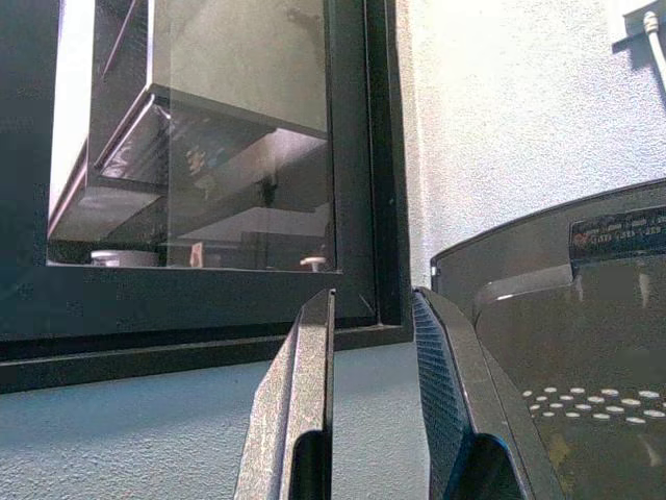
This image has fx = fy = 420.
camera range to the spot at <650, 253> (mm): 270
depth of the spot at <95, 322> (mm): 373
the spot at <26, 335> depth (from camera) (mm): 339
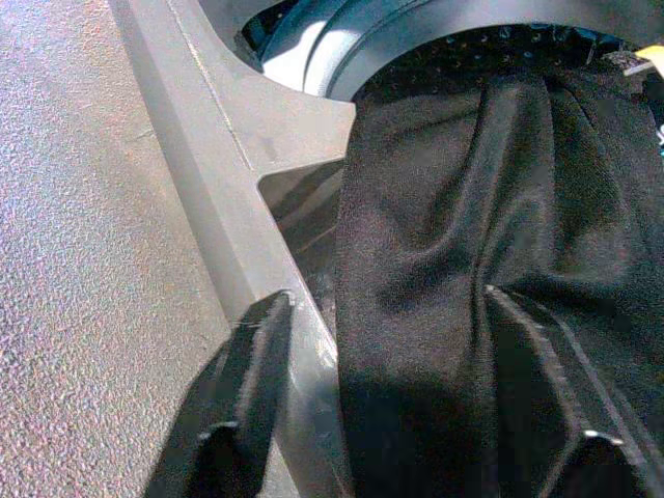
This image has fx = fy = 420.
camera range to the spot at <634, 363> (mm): 102
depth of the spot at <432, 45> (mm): 498
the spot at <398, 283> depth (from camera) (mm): 108
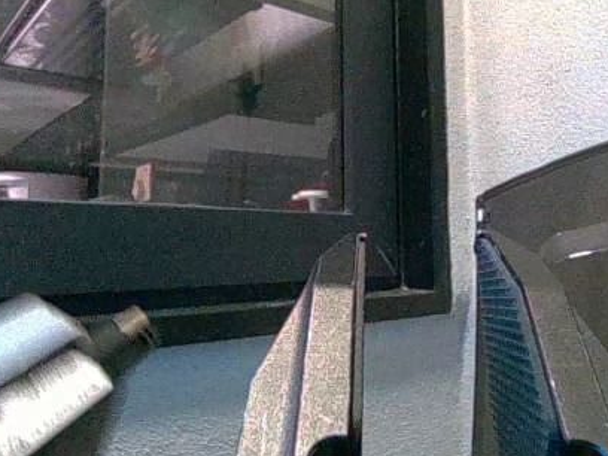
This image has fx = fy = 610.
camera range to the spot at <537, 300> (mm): 83
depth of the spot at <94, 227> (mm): 433
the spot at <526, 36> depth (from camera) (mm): 574
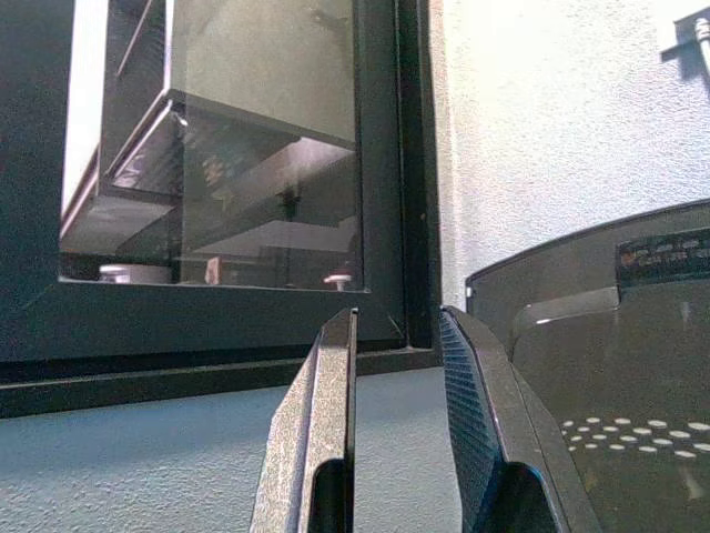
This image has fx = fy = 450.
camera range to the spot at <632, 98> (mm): 475
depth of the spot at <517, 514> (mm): 69
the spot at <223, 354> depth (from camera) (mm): 444
